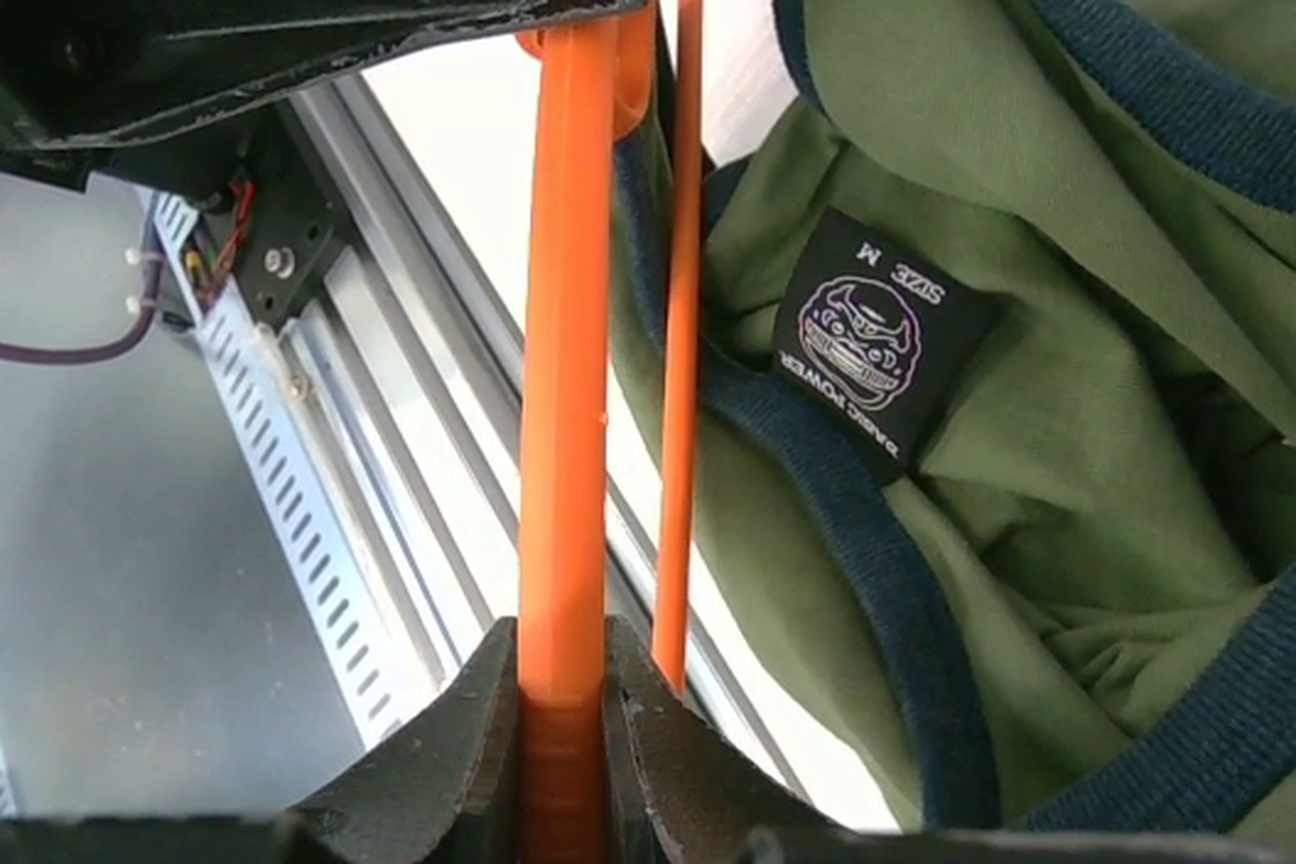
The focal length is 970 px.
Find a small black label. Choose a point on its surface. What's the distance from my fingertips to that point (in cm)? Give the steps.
Where the fingertips would meet: at (564, 639), depth ≈ 14.9 cm
Small black label: at (875, 330), depth ≈ 18.4 cm
Ahead = object depth - fingertip depth = 18.4 - 14.9 = 3.5 cm
Right of the fingertips ≈ 5.9 cm
Down from the fingertips ≈ -5.4 cm
Straight-line distance = √(ahead² + right² + down²) = √(3.5² + 5.9² + (-5.4)²) = 8.7 cm
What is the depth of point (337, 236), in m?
0.392
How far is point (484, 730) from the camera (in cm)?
9.9
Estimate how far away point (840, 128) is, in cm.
18.1
